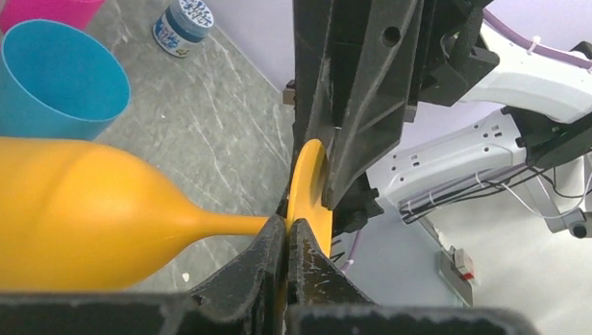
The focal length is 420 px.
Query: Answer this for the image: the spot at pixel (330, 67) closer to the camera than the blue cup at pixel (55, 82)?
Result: Yes.
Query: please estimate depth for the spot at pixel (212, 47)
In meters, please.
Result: 0.706 m.
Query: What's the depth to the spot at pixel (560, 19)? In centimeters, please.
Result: 63.7 cm.
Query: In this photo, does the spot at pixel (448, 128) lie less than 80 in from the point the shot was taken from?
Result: Yes.
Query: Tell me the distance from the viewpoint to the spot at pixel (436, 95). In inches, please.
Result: 12.9 in.
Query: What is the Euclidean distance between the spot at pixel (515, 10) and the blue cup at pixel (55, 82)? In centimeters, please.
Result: 64.6 cm.
